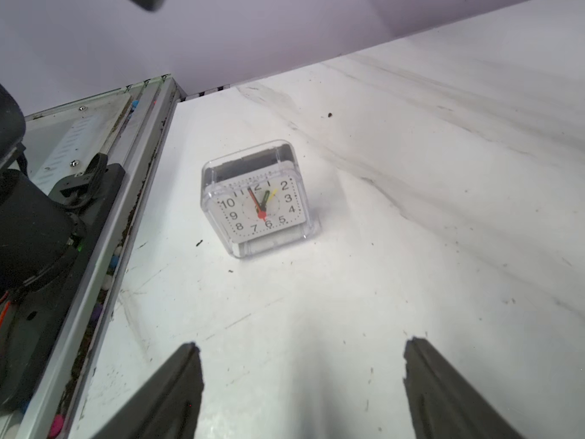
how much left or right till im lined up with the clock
About 2.9 centimeters left, I think.
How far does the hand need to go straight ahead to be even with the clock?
8.8 centimeters.
